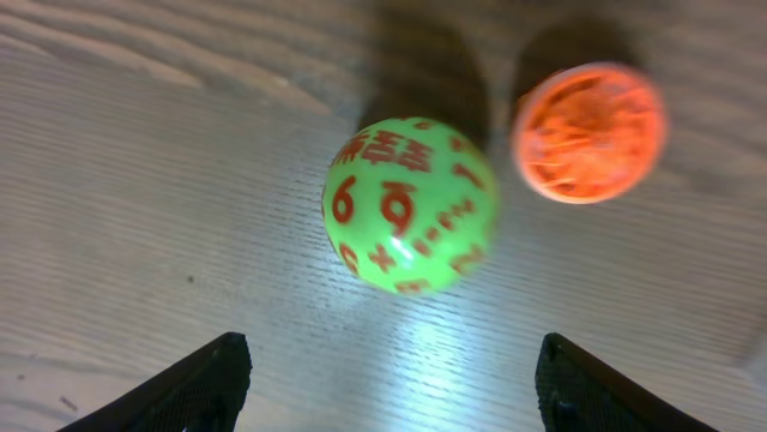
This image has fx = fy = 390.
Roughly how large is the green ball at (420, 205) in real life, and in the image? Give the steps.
Real size: about 6.1 cm
Endpoints: (321, 205), (497, 205)
Apparent size = 497 - 321 = 176 px
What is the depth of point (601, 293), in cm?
19.2
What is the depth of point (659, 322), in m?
0.194
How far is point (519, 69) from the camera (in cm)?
16.2
